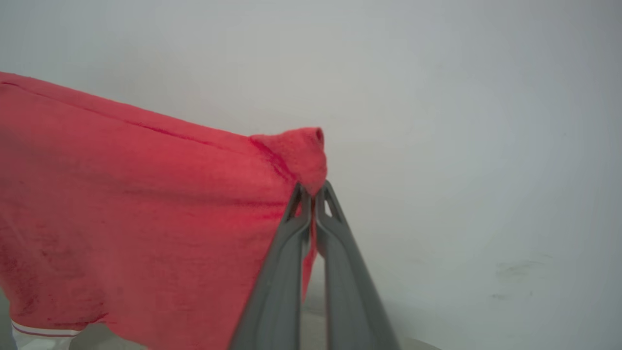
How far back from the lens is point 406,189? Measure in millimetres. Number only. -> 401
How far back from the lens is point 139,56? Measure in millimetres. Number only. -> 350
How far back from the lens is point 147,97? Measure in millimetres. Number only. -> 381
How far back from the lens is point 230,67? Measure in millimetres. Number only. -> 342
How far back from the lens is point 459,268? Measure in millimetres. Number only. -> 473
